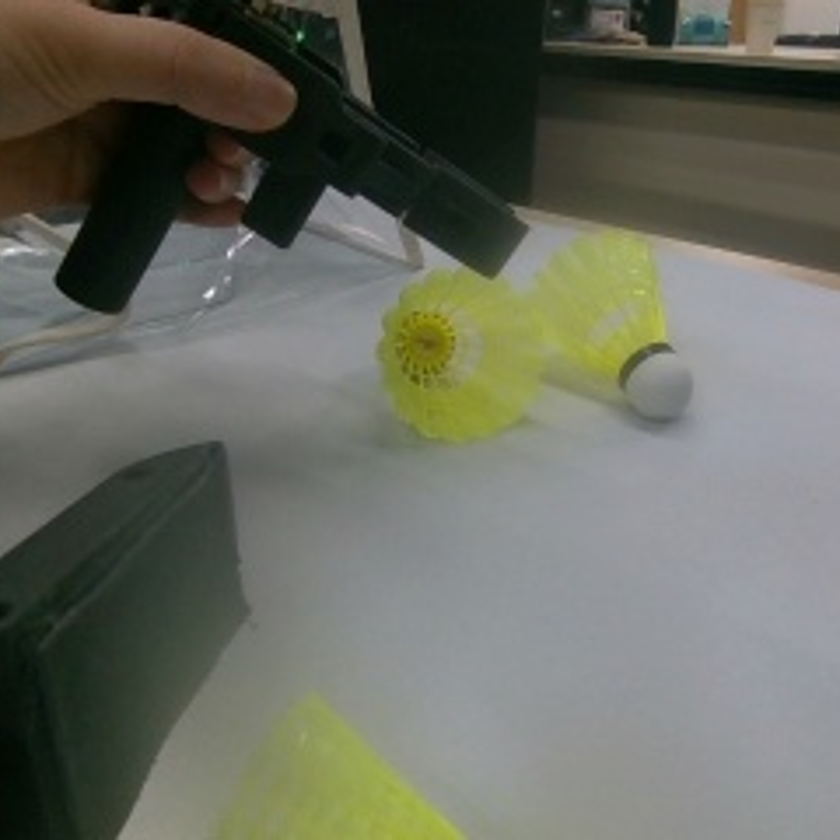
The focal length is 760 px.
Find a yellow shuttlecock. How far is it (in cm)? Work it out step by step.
Location: (460, 351)
Edges: (379, 355), (540, 355)
Size in the image = 540 - 379 = 161 px
True size ≈ 6.3 cm
Distance = focal length × true size / size in the image = 760 × 6.3 / 161 = 29.7 cm
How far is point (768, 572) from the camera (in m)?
0.224
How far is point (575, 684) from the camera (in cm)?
18.5
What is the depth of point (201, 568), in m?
0.081
